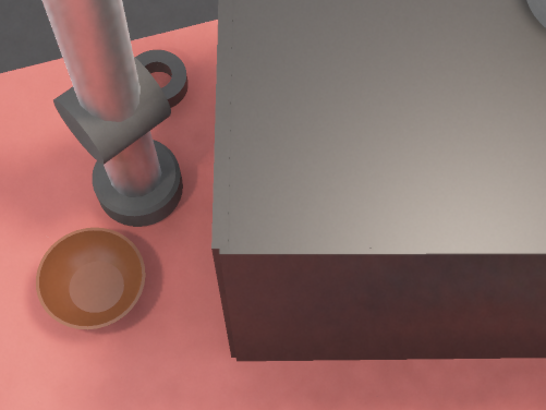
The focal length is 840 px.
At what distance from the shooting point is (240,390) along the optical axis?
77.0cm

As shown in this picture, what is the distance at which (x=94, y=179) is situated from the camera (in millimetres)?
816

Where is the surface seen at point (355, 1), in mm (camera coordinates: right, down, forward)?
(58, -141, 587)

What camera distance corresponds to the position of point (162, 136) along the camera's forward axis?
2.861 ft

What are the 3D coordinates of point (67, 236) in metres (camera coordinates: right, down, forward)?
(-0.190, 0.029, 0.795)

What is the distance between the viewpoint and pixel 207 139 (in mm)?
871

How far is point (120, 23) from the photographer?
1.864 ft

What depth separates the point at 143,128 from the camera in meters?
0.69

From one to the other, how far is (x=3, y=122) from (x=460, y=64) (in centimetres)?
50.5

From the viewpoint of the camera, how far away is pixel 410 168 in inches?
21.13

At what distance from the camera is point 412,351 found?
2.467 feet
